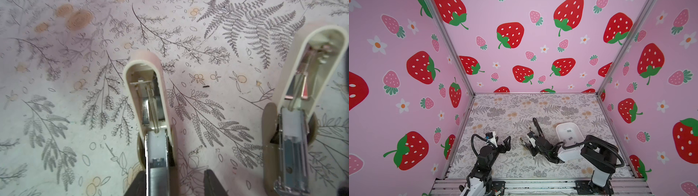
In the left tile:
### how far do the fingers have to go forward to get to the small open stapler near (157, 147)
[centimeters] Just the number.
2.4

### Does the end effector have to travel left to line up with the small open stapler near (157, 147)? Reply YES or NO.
YES

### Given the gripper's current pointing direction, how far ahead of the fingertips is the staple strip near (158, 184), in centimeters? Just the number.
0.7

